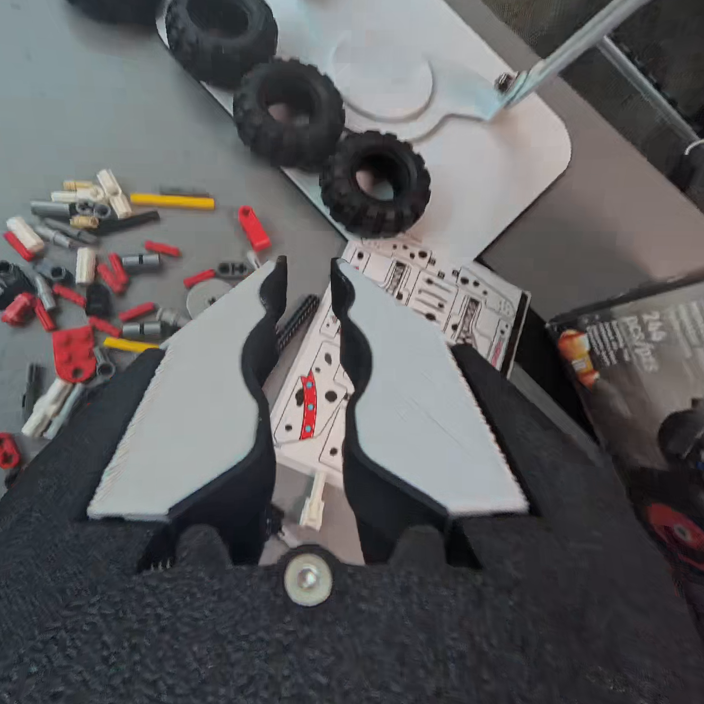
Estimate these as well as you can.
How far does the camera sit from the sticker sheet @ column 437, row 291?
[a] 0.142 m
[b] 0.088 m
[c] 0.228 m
[c]
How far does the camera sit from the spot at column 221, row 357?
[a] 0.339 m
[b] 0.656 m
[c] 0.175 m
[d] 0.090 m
[d]
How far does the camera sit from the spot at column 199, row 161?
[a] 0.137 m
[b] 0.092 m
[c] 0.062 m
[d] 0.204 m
[d]
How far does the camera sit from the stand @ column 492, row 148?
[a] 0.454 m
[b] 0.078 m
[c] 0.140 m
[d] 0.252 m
[d]
